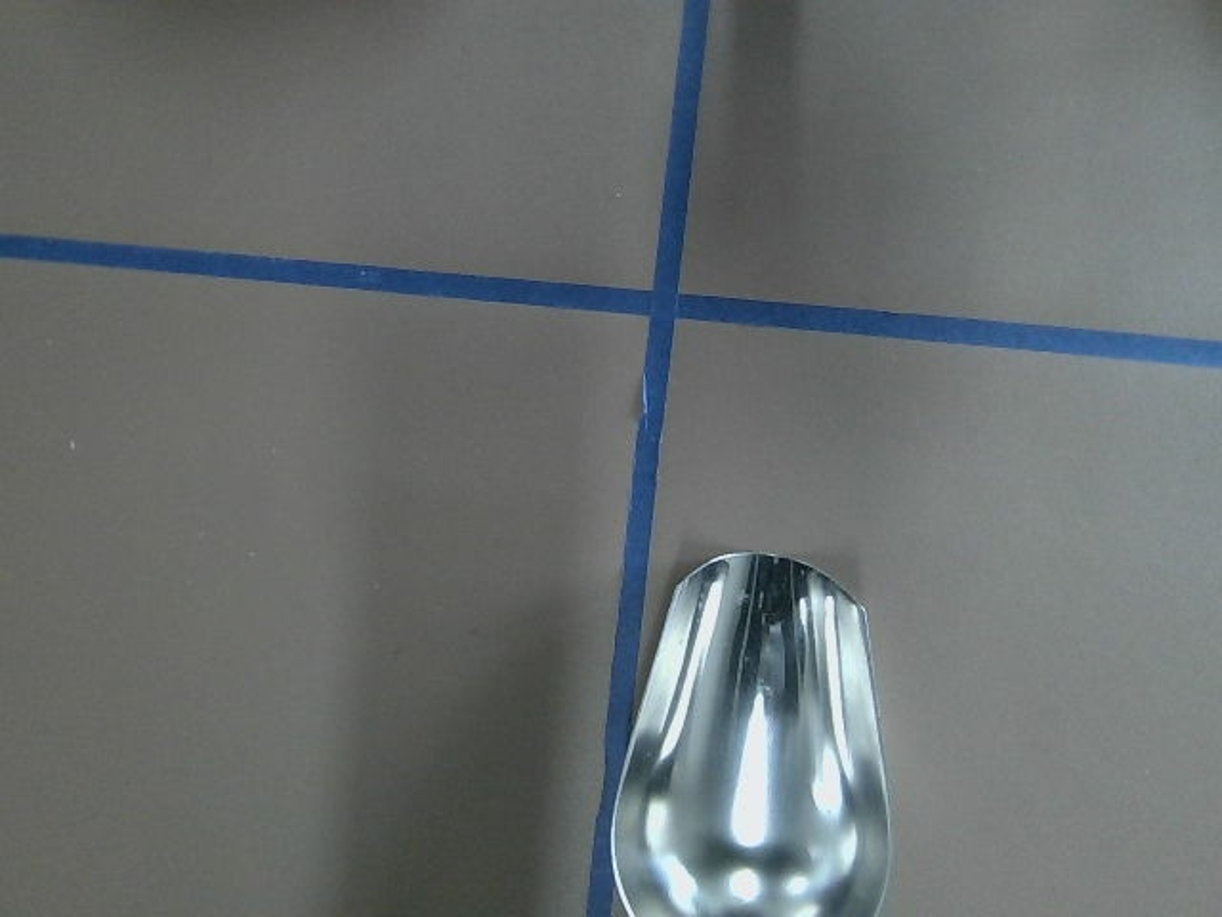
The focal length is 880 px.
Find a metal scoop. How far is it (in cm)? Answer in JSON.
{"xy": [753, 784], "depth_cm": 32.9}
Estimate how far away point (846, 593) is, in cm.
33.5
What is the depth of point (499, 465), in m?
0.355
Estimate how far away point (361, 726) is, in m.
0.360
